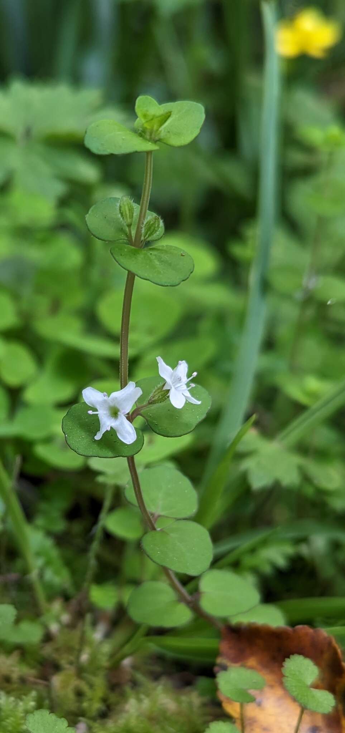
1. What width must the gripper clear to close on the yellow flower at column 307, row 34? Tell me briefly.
Around 1.8 cm across.
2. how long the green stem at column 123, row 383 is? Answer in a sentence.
That's around 7.2 cm.
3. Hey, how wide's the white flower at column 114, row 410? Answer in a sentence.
I'd put it at 1.0 cm.
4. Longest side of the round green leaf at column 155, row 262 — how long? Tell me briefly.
around 1.3 cm
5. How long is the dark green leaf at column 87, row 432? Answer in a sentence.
I'd guess 1.2 cm.
